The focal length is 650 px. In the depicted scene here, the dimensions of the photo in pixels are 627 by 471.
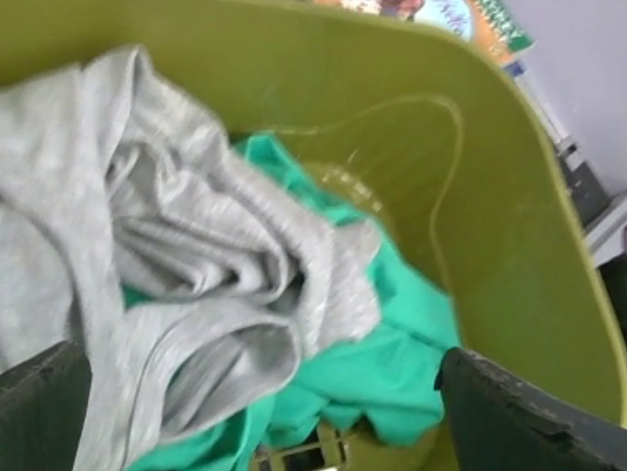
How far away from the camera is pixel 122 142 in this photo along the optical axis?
11.37 inches

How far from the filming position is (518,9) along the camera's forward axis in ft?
2.67

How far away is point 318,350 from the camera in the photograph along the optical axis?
36.9 cm

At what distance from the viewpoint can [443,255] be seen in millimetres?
480

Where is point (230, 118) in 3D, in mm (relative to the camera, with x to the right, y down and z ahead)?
(-53, -74, 416)

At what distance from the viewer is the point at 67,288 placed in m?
0.24

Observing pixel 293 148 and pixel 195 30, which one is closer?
pixel 195 30

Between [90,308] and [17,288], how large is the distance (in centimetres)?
2.8

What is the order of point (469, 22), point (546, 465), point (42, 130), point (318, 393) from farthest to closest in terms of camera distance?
point (469, 22) → point (318, 393) → point (42, 130) → point (546, 465)

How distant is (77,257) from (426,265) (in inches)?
11.73

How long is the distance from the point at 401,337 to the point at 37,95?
0.25 meters

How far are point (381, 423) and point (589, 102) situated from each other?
1.828 feet

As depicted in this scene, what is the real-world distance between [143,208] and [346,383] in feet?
0.55

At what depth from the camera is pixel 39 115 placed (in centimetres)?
27.5

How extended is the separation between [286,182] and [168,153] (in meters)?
0.12

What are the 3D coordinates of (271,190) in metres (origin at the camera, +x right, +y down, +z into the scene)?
(-0.022, -0.023, 0.345)

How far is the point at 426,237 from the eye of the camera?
1.605 feet

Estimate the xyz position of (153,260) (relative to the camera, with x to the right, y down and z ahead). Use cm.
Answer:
(-7.7, 1.2, 31.0)

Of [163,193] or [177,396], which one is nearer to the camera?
[177,396]

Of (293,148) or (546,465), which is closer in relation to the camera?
(546,465)

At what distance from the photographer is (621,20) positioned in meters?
0.74

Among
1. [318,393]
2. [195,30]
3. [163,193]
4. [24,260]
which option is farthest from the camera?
[318,393]

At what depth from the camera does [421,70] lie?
420 mm
